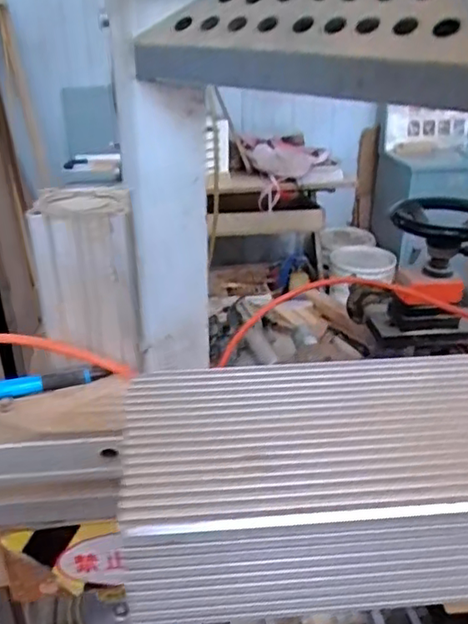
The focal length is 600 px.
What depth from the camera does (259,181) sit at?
2.855 metres

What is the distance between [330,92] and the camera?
0.645m

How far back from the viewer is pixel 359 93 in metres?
0.625

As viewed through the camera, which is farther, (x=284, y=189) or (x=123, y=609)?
(x=284, y=189)

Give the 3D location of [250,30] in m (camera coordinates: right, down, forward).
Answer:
(0.018, -0.321, 0.696)

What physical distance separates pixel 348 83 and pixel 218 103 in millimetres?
2033

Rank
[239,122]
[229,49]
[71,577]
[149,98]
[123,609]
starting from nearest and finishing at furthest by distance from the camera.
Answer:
[71,577], [123,609], [229,49], [149,98], [239,122]

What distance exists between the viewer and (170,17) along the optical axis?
0.798 m

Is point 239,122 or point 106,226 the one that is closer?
point 106,226

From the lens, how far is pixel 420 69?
1.962 ft

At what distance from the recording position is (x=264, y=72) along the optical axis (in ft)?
2.245

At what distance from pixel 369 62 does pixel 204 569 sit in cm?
50.5

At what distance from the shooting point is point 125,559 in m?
0.436

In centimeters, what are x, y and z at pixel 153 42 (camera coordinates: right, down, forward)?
(-10.2, -34.0, 76.9)

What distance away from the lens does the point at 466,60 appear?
571 mm

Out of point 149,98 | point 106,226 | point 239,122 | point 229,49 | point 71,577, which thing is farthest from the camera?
point 239,122

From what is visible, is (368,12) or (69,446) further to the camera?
(368,12)

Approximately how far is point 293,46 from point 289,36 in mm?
16

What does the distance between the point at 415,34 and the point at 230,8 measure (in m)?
0.229

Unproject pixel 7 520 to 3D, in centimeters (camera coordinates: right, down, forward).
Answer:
(-15.9, 14.7, 40.7)

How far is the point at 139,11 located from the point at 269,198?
2164 millimetres

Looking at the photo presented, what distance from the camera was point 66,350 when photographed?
410mm

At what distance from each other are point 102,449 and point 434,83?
0.466m
